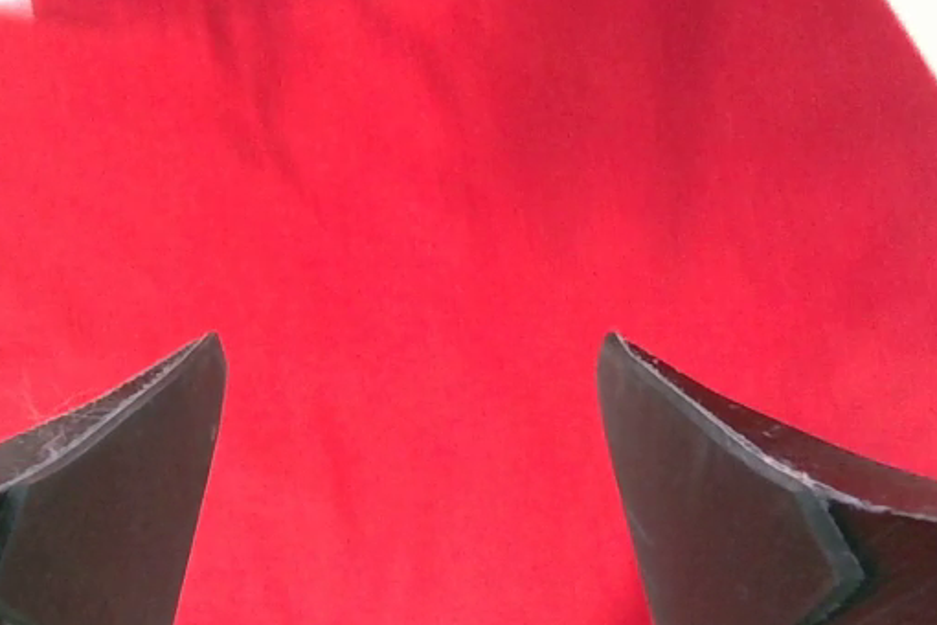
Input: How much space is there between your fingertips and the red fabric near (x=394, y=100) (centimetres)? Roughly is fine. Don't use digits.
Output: Nine centimetres.
